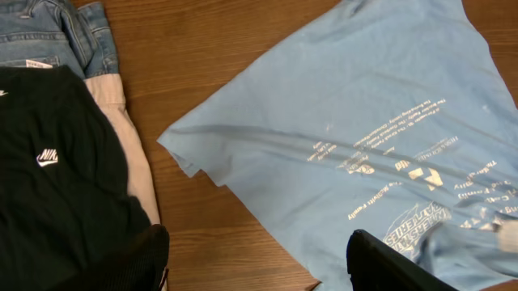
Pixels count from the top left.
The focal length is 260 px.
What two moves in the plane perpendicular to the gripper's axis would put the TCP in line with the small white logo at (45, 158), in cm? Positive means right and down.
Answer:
[-27.8, 9.1]
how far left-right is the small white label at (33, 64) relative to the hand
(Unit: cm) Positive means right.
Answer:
-30.7
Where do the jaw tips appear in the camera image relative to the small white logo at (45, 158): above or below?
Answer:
below
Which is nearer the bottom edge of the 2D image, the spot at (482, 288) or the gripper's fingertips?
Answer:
the spot at (482, 288)
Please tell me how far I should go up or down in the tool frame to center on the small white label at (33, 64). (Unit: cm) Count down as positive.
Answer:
-1.7
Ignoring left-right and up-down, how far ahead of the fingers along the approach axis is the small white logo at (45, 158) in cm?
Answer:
22.5
